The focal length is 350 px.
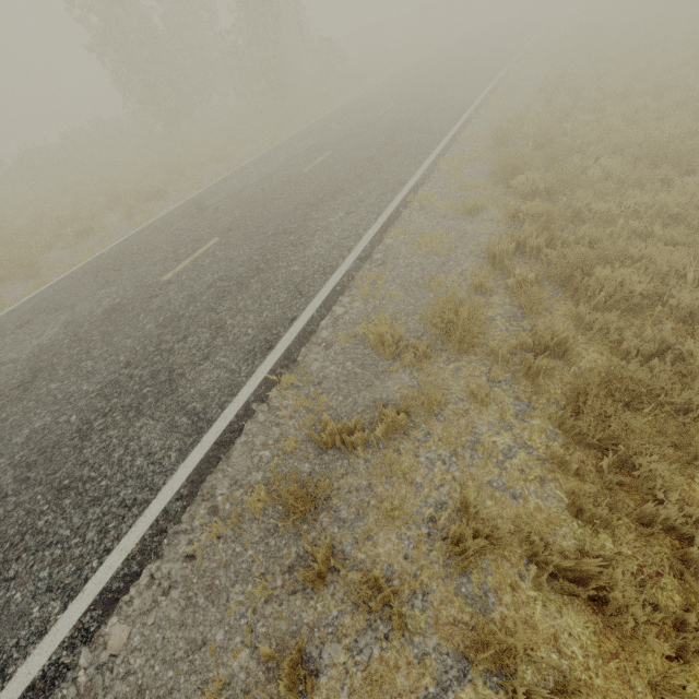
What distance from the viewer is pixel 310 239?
7.50 metres

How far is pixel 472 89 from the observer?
584 inches

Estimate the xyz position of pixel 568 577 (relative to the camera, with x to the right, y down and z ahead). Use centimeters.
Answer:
(183, 190, 292)

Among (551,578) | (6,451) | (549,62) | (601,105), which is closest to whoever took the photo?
(551,578)

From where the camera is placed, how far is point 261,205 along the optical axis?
931 cm

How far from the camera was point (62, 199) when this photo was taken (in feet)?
46.0

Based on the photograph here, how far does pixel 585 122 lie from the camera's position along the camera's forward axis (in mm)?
9578

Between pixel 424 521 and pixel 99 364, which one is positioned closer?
pixel 424 521

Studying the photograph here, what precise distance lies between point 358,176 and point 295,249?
3.86 m

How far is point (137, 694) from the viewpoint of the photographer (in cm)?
282

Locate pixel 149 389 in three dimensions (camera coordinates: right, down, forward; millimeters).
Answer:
(-2885, 574, 5031)

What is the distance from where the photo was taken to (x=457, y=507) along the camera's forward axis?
11.1 feet

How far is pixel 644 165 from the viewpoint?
7508 millimetres

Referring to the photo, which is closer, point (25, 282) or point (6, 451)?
point (6, 451)

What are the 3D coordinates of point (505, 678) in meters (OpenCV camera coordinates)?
(1.09, 2.31, 2.45)

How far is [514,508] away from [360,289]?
162 inches

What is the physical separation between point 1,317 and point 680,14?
1214 inches

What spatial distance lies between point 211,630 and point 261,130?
19.8 m

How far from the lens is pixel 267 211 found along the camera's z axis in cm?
898

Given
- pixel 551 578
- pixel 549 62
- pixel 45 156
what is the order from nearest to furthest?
pixel 551 578 < pixel 549 62 < pixel 45 156

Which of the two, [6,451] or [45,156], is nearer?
[6,451]
